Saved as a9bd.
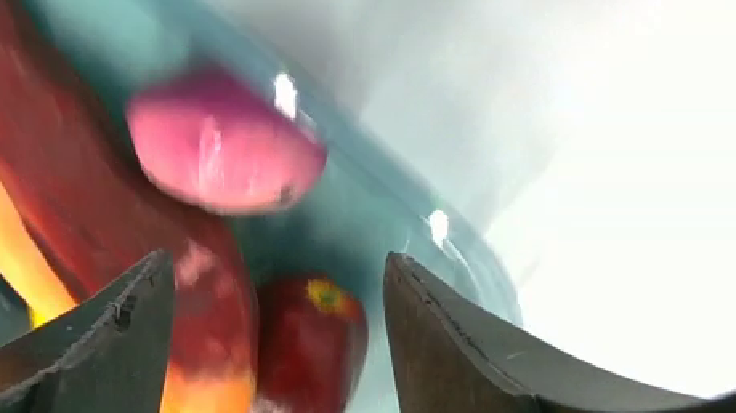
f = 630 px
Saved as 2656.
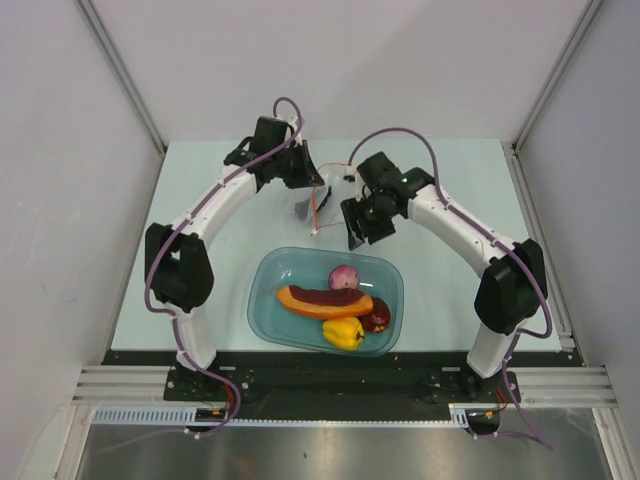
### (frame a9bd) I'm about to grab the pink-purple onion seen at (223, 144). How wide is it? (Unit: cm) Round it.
roughly 7 centimeters

